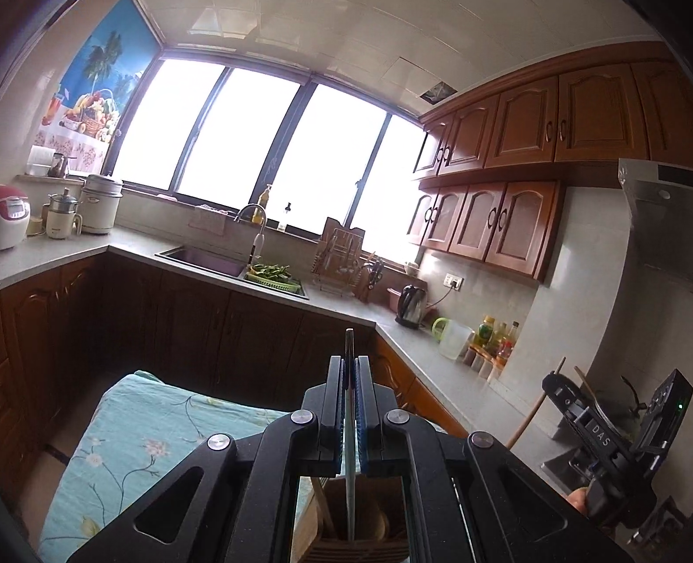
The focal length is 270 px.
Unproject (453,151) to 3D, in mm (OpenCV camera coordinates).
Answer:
(655, -809, 1449)

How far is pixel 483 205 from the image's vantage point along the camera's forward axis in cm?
128.7

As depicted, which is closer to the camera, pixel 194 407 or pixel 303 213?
pixel 194 407

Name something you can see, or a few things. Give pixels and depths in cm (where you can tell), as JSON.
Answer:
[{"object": "clear jug", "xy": [452, 339]}, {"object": "floral teal cloth", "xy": [139, 438], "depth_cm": 27.8}, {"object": "dish rack", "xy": [339, 263], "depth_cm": 176.9}, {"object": "sink", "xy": [204, 257], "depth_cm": 153.5}, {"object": "wooden utensil holder", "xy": [371, 539]}, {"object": "thin metal utensil handle", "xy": [350, 433]}]

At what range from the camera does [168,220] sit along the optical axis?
1517mm

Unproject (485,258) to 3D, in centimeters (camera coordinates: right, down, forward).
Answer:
(67.6, -11.7, 119.9)

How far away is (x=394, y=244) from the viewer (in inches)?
83.67

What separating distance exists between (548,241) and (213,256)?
177.9 centimetres

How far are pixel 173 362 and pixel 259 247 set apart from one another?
0.833 metres

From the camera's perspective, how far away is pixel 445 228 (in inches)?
62.04

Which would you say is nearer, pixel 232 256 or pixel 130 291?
pixel 130 291

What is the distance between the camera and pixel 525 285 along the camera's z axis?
1209 millimetres

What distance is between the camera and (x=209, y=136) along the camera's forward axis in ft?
5.045

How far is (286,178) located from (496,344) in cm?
165.9

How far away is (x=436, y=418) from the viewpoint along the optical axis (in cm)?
74.5

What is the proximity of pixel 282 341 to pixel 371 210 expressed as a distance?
4.046 feet

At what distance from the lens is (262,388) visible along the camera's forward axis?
1276mm
